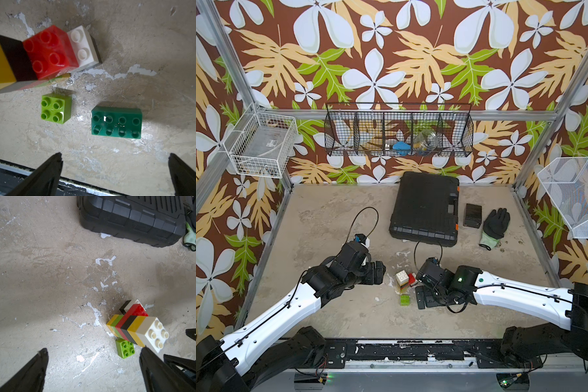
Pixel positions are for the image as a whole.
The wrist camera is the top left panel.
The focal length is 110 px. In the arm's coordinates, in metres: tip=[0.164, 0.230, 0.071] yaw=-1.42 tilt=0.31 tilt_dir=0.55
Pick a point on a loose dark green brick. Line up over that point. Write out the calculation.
Loose dark green brick: pixel (116, 122)
Spot straight below the gripper: (117, 134)
Error right in the picture ≈ -0.002 m
Error up in the picture ≈ 0.013 m
Picture right, in the arm's axes = (cos(yaw), sin(yaw)) = (cos(-1.42), sin(-1.42)) = (0.150, -0.989)
Picture up, in the arm's axes = (-sin(yaw), cos(yaw)) = (0.989, 0.150)
Move = error right × picture right + error up × picture up = -0.002 × (0.150, -0.989) + 0.013 × (0.989, 0.150) = (0.013, 0.004) m
New position = tip + move = (0.164, 0.230) + (0.013, 0.004) = (0.177, 0.234) m
Length of the move = √(0.013² + 0.004²) = 0.014 m
Lined up already (within 0.02 m)? 0.014 < 0.02, so yes
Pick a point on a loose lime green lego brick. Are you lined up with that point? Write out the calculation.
Loose lime green lego brick: pixel (55, 108)
Spot straight below the gripper: (117, 134)
Error right in the picture ≈ -0.079 m
Error up in the picture ≈ 0.028 m
Picture right, in the arm's axes = (cos(yaw), sin(yaw)) = (cos(-1.42), sin(-1.42)) = (0.150, -0.989)
Picture up, in the arm's axes = (-sin(yaw), cos(yaw)) = (0.989, 0.150)
Move = error right × picture right + error up × picture up = -0.079 × (0.150, -0.989) + 0.028 × (0.989, 0.150) = (0.016, 0.082) m
New position = tip + move = (0.164, 0.230) + (0.016, 0.082) = (0.180, 0.312) m
Length of the move = √(0.016² + 0.082²) = 0.084 m
Lined up (within 0.02 m)? 0.084 ≥ 0.02, so no
